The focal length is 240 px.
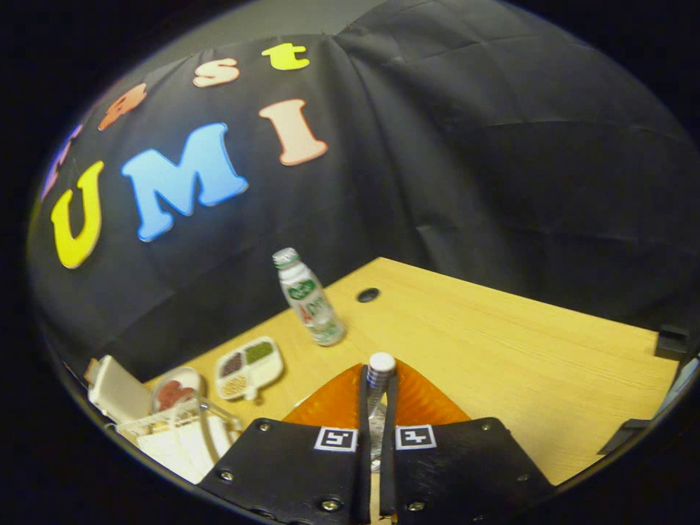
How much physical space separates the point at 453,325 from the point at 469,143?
0.578 m

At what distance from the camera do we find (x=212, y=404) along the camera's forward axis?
0.260m

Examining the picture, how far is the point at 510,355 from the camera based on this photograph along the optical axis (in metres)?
0.239

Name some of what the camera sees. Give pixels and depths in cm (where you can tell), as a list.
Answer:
- pale wood desk (529, 364): 21.0 cm
- ribbed orange plate (419, 405)

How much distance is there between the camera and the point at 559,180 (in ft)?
1.253

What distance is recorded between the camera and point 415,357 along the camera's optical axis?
0.315 metres

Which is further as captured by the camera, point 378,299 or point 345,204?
point 345,204

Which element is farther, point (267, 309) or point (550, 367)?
point (267, 309)

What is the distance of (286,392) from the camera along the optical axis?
1.051ft

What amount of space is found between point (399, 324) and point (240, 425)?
0.351 meters

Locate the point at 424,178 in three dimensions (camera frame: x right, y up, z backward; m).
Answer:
(0.237, 0.325, -0.722)

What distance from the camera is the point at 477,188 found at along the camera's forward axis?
0.601 meters

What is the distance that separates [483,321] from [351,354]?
0.224m

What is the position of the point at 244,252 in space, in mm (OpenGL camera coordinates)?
(-308, 35, -649)

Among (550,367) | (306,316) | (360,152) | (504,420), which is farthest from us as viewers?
(360,152)

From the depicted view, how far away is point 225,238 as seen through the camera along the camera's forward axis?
61.6 centimetres

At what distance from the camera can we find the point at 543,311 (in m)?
0.274

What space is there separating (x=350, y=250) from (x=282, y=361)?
0.504 meters
